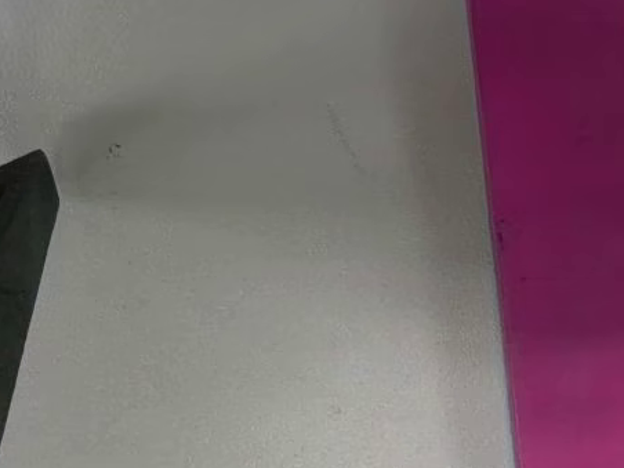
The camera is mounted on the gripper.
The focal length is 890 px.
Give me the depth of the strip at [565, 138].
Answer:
11.2 cm
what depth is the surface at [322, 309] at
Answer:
13.8 cm
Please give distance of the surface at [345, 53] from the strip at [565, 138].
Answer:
3.1 cm
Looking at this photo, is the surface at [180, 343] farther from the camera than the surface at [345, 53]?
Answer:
yes
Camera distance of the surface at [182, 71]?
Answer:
12.1 cm
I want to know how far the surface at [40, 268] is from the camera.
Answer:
12.4 cm
